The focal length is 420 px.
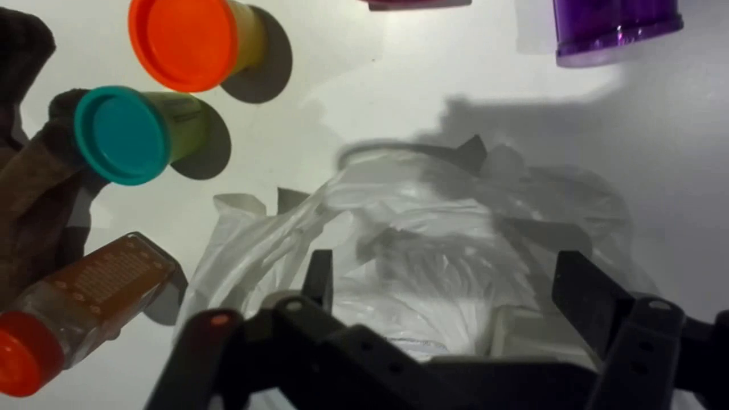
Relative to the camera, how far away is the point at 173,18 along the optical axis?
0.187 meters

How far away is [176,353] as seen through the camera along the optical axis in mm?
95

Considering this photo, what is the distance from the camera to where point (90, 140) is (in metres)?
0.219

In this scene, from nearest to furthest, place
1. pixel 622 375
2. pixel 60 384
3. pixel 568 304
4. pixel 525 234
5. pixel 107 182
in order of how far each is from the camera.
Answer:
1. pixel 622 375
2. pixel 568 304
3. pixel 525 234
4. pixel 107 182
5. pixel 60 384

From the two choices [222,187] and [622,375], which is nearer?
[622,375]

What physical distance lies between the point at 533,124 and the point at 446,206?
0.207 ft

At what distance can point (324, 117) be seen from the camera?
0.243m

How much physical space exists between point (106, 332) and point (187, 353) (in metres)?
0.191

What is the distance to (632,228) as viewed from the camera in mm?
231

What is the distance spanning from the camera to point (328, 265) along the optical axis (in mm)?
141

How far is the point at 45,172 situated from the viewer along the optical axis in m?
0.234

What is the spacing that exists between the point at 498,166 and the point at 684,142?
9.0cm

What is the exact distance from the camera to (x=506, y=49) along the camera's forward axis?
0.695ft

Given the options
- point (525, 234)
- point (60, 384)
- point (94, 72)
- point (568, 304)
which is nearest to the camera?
point (568, 304)

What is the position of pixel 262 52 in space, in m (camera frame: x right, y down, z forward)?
(-0.057, -0.086, 0.230)

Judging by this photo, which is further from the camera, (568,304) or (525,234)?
(525,234)

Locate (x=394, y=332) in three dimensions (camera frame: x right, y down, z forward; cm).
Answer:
(1.8, 8.0, 26.8)

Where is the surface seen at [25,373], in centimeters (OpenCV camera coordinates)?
(-16.8, 8.2, 20.7)

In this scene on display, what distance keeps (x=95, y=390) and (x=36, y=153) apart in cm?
24.6

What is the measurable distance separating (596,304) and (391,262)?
0.456 feet

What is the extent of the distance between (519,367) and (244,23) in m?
0.186

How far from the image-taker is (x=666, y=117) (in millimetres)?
209

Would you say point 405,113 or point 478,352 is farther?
point 478,352
